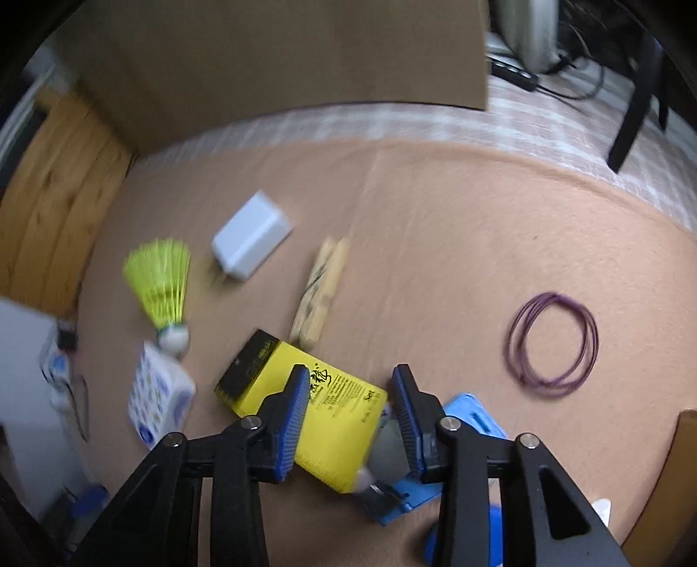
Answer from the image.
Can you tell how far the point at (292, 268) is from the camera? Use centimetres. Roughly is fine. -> Approximately 17 cm.
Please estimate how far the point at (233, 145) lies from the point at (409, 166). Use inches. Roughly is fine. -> Approximately 8 in.
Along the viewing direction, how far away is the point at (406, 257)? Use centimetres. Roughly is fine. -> Approximately 15 cm.
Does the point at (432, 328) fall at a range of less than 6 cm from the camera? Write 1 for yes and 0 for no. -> 0
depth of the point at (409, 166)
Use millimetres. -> Approximately 158 mm.
